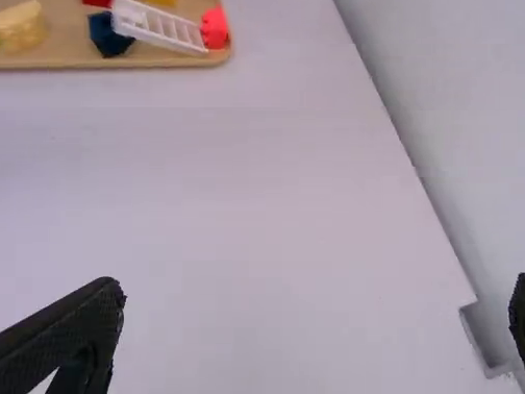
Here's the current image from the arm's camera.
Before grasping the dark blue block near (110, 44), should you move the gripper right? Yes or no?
No

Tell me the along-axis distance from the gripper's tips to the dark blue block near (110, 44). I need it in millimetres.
338 millimetres

